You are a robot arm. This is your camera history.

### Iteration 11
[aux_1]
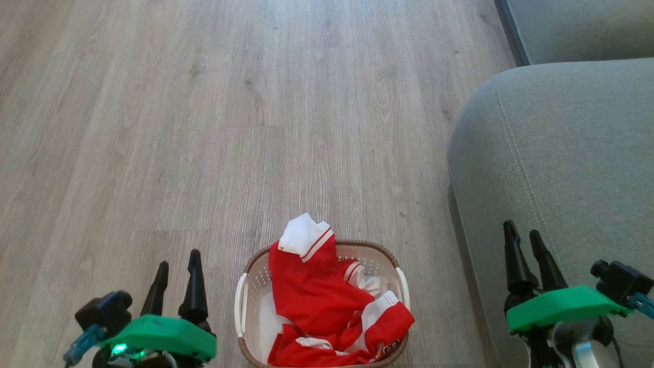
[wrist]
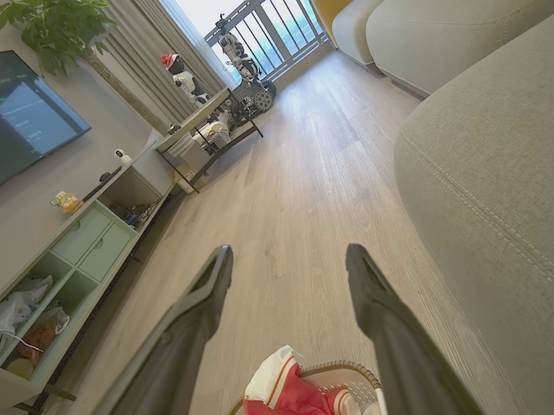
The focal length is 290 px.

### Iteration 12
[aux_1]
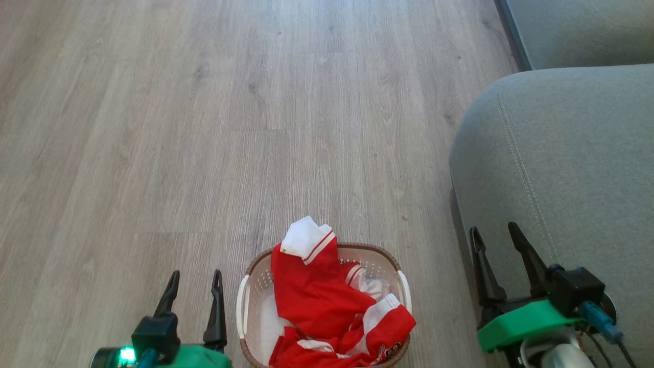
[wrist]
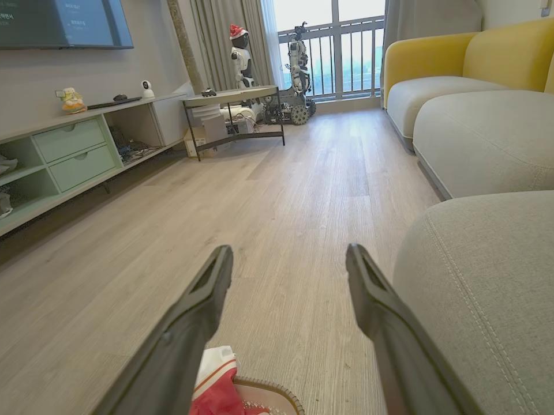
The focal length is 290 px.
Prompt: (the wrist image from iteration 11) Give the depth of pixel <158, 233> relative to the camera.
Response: about 2.18 m

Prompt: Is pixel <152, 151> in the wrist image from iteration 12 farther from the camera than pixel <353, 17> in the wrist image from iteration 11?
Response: yes

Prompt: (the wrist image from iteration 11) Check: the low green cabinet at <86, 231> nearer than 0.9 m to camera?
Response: no

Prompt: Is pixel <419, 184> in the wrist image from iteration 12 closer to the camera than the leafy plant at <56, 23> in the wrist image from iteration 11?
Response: yes

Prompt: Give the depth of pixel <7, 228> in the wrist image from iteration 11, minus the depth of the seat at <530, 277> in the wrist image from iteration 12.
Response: 1.36 m

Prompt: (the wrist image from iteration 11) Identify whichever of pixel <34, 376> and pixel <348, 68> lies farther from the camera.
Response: pixel <348, 68>

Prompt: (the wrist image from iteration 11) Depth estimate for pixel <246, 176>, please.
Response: about 1.87 m

